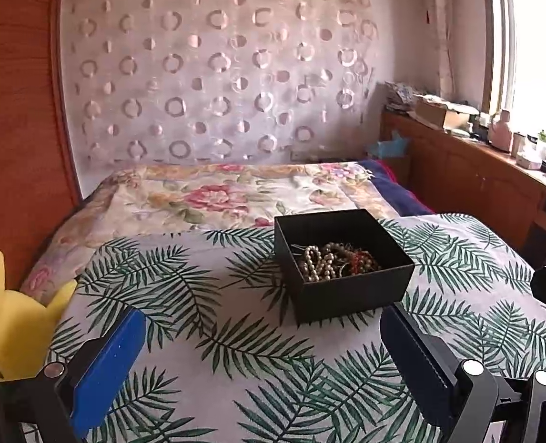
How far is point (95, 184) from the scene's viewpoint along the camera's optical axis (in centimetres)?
199.3

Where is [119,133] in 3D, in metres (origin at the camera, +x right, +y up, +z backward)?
(-1.122, 0.648, -1.874)

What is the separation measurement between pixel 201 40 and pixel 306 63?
2.492 feet

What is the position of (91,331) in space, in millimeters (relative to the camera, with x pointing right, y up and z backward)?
(-193, -118, -254)

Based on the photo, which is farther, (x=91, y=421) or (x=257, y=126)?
(x=257, y=126)

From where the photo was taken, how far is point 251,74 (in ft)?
6.13

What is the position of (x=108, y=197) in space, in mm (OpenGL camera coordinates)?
(-685, 102, -1088)

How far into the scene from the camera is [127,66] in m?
1.65

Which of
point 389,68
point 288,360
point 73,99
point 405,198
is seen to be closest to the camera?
point 288,360

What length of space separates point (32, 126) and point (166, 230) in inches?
26.09

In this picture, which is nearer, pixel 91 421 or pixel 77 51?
pixel 91 421

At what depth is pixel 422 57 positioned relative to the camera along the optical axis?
6.120ft

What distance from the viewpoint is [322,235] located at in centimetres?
37.8

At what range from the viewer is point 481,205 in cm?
127.6

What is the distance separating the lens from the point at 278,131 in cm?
210.6

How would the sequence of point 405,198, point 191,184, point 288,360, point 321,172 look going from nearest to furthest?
point 288,360
point 405,198
point 191,184
point 321,172

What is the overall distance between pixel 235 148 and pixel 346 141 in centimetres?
86.1

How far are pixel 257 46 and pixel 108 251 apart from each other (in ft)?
6.17

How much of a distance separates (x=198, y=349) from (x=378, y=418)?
0.571 feet

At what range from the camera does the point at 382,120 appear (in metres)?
2.14

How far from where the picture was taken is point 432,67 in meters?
1.77

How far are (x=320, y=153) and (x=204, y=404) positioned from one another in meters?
2.17

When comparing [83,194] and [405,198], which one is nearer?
[405,198]
